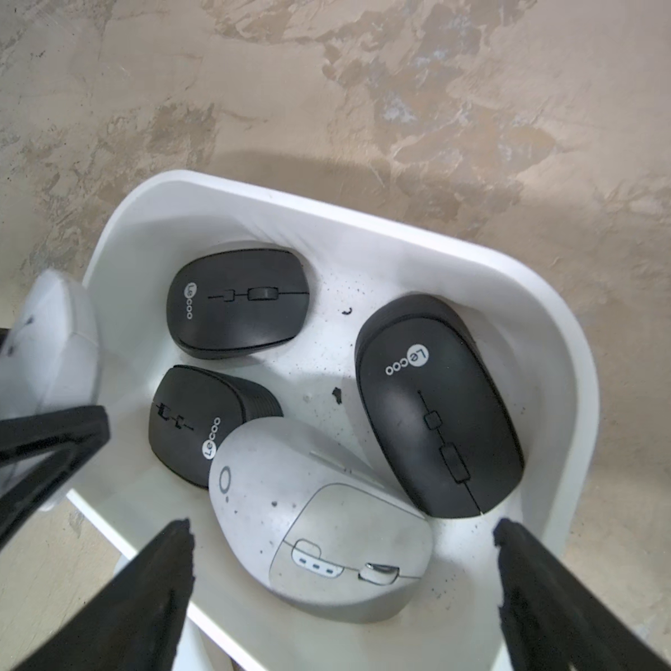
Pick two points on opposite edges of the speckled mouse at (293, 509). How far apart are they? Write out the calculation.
True span ≈ 10.7 cm
Edge pixels: (216, 452), (408, 594)
Span in the image = √((408 − 216)² + (594 − 452)²) = 239 px
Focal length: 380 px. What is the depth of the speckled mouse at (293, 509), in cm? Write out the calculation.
Distance from the camera = focal length × true span / span in the image = 380 × 10.7 / 239 = 17.0 cm
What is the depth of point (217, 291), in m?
0.222
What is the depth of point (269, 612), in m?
0.160
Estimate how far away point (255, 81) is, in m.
0.281
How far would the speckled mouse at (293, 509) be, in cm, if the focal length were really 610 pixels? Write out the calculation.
Distance from the camera = focal length × true span / span in the image = 610 × 10.7 / 239 = 27.3 cm
